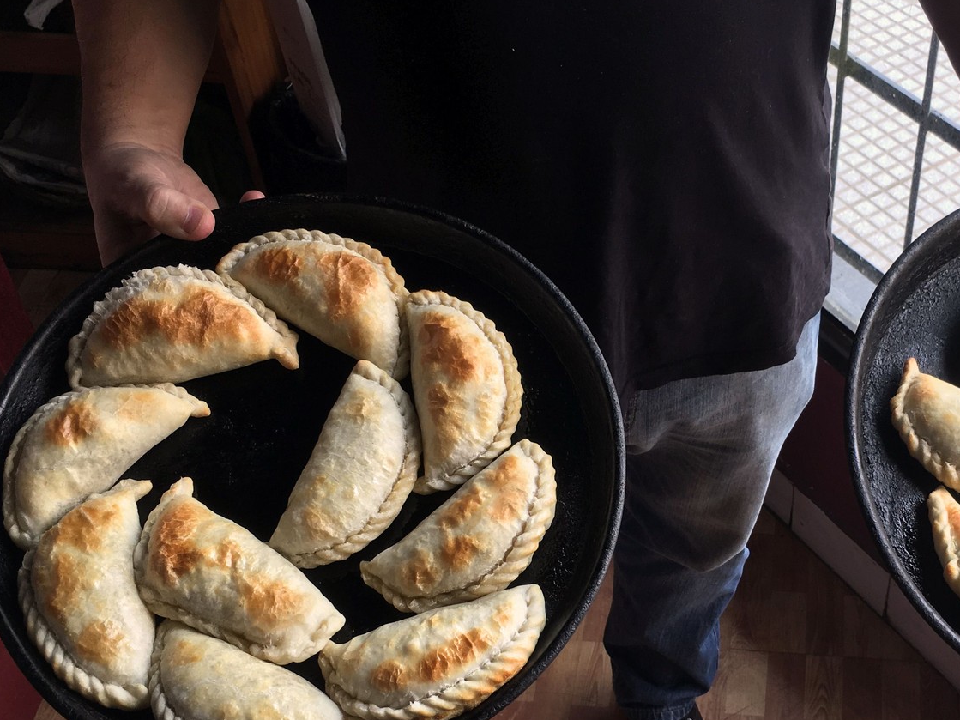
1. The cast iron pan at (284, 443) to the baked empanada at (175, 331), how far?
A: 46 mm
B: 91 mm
B
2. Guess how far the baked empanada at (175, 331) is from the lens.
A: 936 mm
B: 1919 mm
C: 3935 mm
A
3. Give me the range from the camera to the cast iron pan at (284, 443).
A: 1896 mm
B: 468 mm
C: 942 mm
C
